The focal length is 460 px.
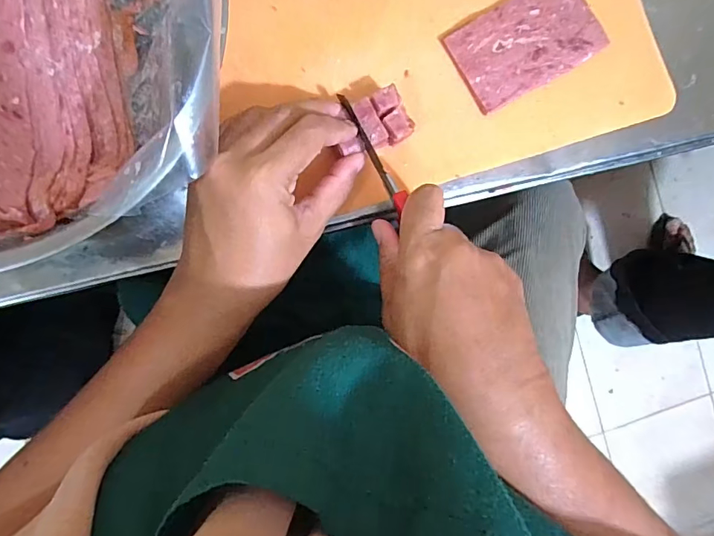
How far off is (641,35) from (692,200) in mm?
999

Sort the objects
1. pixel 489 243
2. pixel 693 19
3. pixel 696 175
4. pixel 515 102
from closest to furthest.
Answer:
1. pixel 515 102
2. pixel 693 19
3. pixel 489 243
4. pixel 696 175

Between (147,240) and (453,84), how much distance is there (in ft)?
0.762

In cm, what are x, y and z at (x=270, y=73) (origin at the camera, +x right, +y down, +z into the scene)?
(-5.8, -13.1, 29.7)

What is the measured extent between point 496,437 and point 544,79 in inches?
9.57

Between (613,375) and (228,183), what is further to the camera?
(613,375)

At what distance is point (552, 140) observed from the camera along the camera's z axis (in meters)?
0.324

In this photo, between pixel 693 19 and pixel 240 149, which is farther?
pixel 693 19

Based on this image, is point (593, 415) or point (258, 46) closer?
point (258, 46)

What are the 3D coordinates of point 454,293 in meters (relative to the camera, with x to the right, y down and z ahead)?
(0.051, 0.013, 0.240)

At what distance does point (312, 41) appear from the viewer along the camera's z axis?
30.2cm

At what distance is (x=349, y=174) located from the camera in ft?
0.949

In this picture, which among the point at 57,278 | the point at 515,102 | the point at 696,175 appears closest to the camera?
the point at 57,278

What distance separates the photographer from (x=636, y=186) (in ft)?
3.574

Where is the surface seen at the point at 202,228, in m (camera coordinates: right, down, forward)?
(-0.084, -0.022, 0.247)

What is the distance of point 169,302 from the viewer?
0.868 feet

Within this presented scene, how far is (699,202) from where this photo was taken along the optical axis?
1.110 metres

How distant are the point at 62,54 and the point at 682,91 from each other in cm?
42.3

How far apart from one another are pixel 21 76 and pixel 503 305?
287mm

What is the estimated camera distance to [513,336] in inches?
9.33

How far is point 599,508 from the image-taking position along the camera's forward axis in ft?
0.764

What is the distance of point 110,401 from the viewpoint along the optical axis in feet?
0.860

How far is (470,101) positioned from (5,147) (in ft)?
0.923
